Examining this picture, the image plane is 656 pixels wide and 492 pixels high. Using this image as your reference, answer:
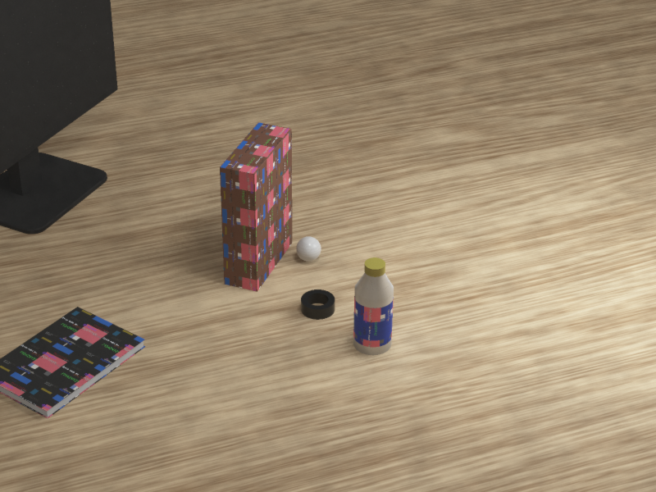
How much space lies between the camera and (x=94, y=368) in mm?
1999

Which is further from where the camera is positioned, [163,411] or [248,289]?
[248,289]

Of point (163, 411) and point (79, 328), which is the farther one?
point (79, 328)

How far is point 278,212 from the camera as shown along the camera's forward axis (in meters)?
2.199

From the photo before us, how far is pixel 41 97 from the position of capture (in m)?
2.348

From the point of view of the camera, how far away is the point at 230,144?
8.414 ft

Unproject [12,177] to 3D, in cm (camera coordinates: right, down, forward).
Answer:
(-53.5, -11.6, 238.0)

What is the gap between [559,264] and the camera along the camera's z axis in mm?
2252

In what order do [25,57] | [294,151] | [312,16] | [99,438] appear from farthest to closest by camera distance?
[312,16] → [294,151] → [25,57] → [99,438]

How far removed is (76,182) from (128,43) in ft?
1.877

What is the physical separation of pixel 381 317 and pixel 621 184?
0.659 m

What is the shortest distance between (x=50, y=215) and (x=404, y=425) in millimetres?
766

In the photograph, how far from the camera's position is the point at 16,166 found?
2361 millimetres

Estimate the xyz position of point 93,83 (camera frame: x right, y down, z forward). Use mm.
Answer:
(-415, -288, 2476)

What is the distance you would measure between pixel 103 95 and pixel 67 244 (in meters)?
0.355

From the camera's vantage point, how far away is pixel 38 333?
6.778 ft

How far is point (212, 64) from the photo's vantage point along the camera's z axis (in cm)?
283.6
